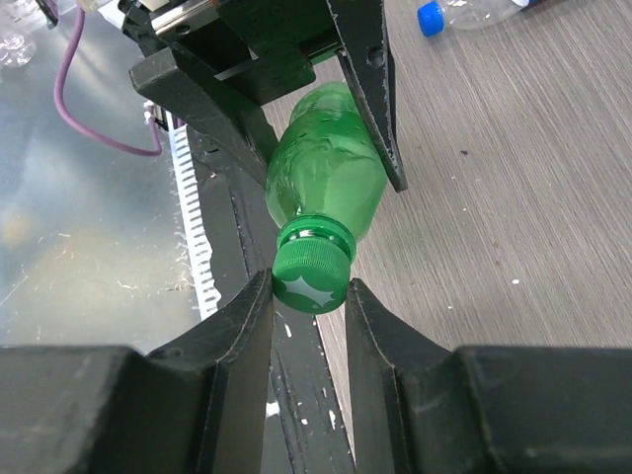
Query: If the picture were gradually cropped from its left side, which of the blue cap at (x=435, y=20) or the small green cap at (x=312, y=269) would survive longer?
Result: the blue cap
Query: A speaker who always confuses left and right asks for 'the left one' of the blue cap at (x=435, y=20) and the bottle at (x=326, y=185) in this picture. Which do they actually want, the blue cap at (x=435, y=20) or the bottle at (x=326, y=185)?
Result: the blue cap
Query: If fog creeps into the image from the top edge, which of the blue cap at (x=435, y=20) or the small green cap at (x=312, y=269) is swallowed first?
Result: the blue cap
